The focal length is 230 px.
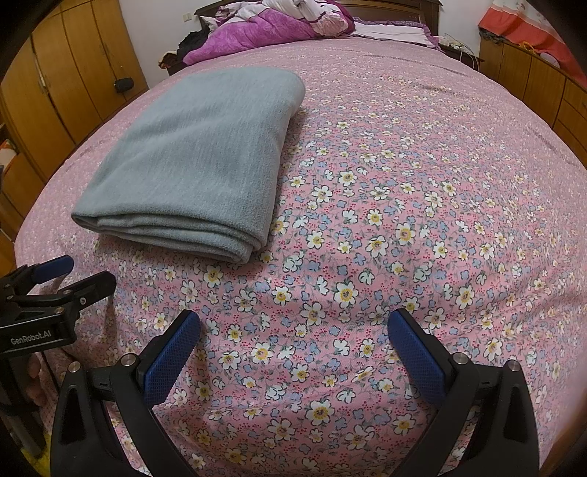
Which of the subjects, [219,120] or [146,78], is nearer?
[219,120]

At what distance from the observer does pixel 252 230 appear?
4.15 inches

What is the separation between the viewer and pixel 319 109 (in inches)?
8.04

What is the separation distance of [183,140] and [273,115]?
0.208 ft

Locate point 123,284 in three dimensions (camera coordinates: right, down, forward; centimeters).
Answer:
(-12.0, 2.7, 12.4)

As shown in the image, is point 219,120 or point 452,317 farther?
point 219,120

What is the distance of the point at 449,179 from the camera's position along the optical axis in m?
0.135

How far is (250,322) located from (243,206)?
57 millimetres

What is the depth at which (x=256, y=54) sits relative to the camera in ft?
1.705

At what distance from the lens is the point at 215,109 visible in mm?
138

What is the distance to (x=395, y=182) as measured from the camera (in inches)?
5.38

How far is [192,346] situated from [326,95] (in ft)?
0.898

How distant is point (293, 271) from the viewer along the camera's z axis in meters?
0.116

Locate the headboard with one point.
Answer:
(396,5)

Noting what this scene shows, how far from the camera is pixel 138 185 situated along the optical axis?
0.118m

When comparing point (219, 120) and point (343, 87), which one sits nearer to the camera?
point (219, 120)

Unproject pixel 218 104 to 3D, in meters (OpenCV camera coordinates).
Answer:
(-0.057, -0.107, 0.140)

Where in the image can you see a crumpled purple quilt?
[256, 33]

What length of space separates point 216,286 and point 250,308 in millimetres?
23
